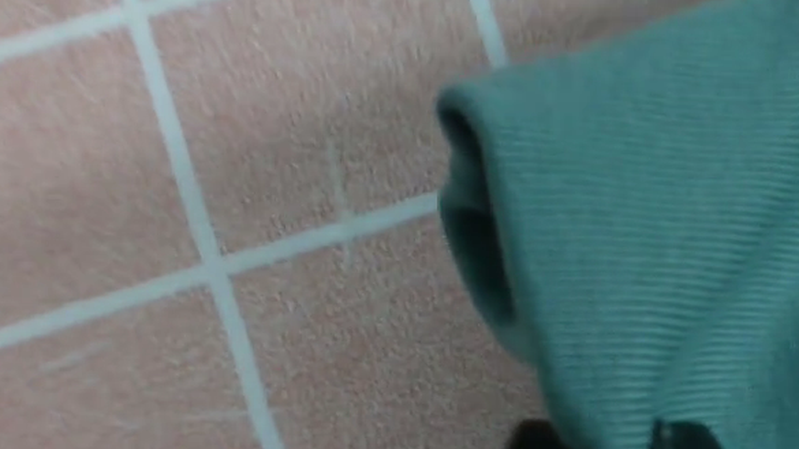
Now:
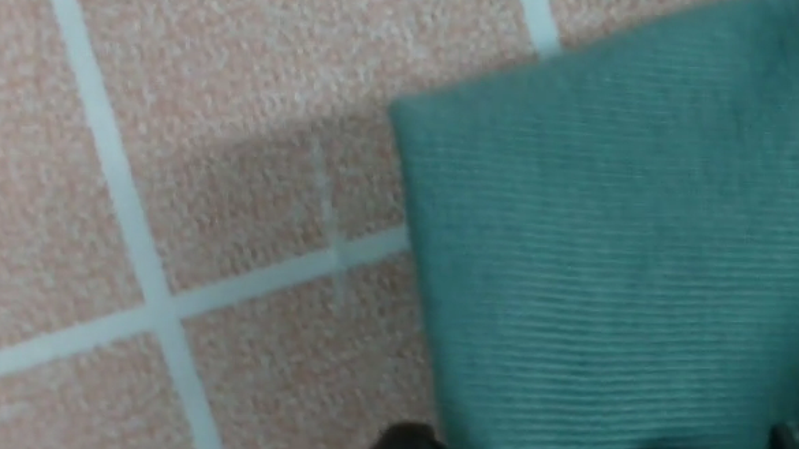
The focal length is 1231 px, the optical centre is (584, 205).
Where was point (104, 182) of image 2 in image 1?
[171, 174]
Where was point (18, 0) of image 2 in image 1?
[109, 41]
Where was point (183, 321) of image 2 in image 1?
[230, 276]
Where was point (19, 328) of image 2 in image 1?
[105, 283]
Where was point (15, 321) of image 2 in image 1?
[102, 278]
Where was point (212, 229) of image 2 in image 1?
[252, 209]
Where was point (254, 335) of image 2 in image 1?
[283, 288]
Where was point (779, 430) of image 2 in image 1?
on the gripper
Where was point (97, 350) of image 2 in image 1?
[164, 299]
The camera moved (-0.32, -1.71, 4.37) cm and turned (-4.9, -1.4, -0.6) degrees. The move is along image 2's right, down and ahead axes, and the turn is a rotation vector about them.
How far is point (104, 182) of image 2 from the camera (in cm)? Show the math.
Match in image 1: (171, 174)
Lens distortion: small
Corrected for the turn = (171, 174) rotated by (4.9, 1.4, 0.6) degrees = (203, 65)
Shift in y = 65 - 182 = -117 px
Pixels from centre = 65 - 205 = -140 px
Depth = (focal length × move down - pixels from centre × move ahead) / shift = (1231 × (-1.71) - (-140) × 4.37) / (-117) = (-2105.01 - (-611.8)) / (-117) = -1493.21 / (-117) = 12.8 cm
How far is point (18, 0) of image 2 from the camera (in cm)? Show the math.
Match in image 1: (109, 41)
Lens distortion: small
Corrected for the turn = (109, 41) rotated by (4.9, 1.4, 0.6) degrees = (139, -71)
Shift in x = 139 - 18 = 121 px
Pixels from centre = 139 - 584 = -445 px
Depth = (focal length × move right - pixels from centre × move ahead) / shift = (1231 × (-0.32) - (-445) × 4.37) / 121 = (-393.92 - (-1944.65)) / 121 = 1550.73 / 121 = 12.8 cm
